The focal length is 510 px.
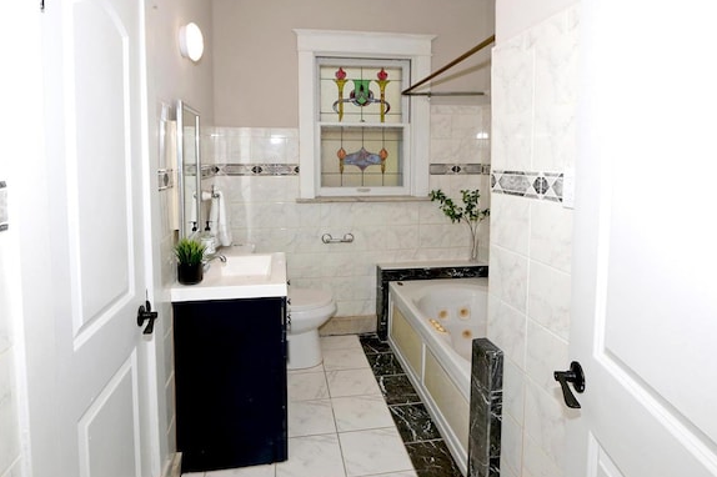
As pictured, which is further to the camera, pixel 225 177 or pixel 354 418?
pixel 225 177

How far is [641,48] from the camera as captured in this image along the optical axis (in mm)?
887

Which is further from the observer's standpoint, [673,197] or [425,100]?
[425,100]

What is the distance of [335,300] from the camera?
398cm

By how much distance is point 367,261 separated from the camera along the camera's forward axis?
4.01m

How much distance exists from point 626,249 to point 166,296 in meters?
1.68

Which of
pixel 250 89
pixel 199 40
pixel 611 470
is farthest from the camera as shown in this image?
pixel 250 89

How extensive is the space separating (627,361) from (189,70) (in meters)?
2.41

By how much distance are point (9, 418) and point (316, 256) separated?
10.1ft

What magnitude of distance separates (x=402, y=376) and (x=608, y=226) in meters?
2.46

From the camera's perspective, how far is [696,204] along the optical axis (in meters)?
0.76

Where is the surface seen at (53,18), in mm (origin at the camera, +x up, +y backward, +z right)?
(444, -1019, -615)

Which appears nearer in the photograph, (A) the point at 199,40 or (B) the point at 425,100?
(A) the point at 199,40

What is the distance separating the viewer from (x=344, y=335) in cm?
403

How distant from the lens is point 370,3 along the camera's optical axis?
3.77 meters

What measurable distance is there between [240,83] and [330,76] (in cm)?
69

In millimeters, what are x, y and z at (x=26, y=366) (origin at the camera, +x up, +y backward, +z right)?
(-229, -915, -595)

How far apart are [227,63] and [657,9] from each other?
3.24 meters

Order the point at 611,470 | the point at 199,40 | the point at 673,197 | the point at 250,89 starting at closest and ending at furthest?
the point at 673,197
the point at 611,470
the point at 199,40
the point at 250,89

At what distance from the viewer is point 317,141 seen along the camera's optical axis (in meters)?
3.90

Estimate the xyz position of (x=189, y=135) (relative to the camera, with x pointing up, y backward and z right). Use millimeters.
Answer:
(510, -2517, -836)

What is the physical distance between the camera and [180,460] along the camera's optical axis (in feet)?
7.26

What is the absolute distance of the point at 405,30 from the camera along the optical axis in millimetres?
3842
